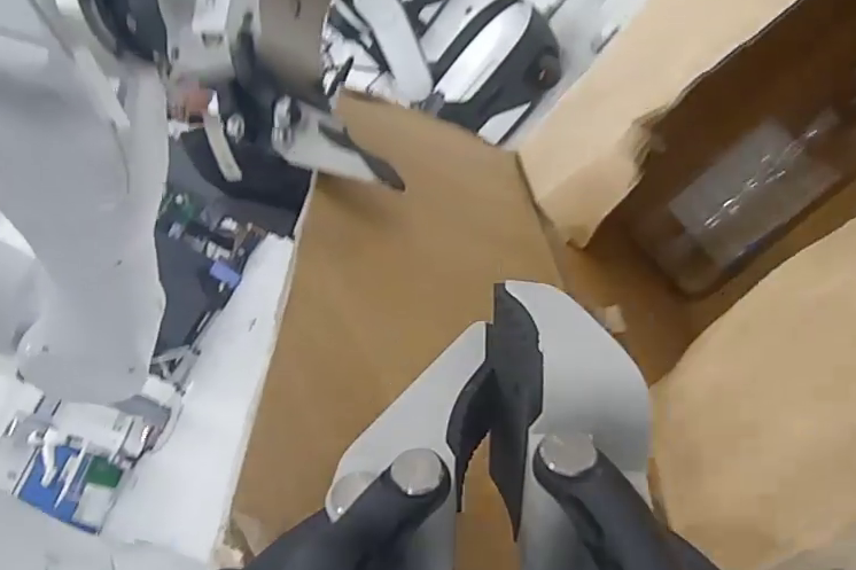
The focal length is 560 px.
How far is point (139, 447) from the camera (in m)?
4.862
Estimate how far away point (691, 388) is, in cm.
20.4
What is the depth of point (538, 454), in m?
0.082
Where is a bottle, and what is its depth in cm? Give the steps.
Pixel: (772, 177)
Endpoints: (756, 128), (815, 205)
Size in the image = √((815 − 756)² + (205 − 128)²) = 97 px
Actual size ≈ 6.3 cm
Distance from the camera = focal length × actual size ÷ size in the image = 560 × 6.3 ÷ 97 = 36.4 cm
